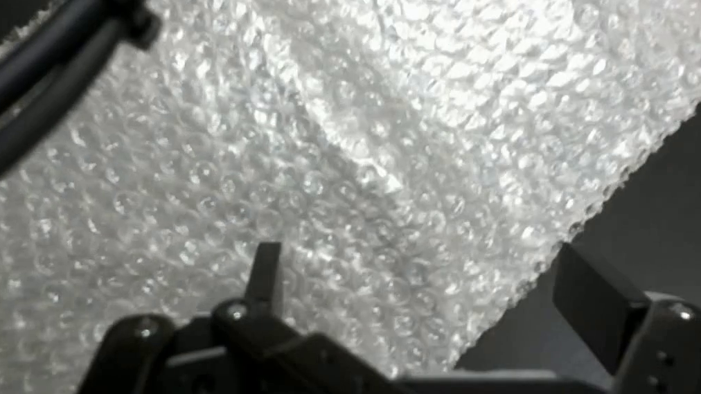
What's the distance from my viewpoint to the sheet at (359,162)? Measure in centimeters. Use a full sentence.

From the lens, the sheet at (359,162) is about 21.3 centimeters away.

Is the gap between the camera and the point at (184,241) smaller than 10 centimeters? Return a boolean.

false

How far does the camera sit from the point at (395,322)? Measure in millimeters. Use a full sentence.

From where the picture was taken, the point at (395,322) is about 201 millimeters away.

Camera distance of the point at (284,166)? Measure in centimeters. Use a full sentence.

In this image, the depth of the point at (284,166) is roughly 20.8 centimeters.

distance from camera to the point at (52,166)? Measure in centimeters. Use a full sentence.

The distance between the lens and the point at (52,166) is 19.1 centimeters.

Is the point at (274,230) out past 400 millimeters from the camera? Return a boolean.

false

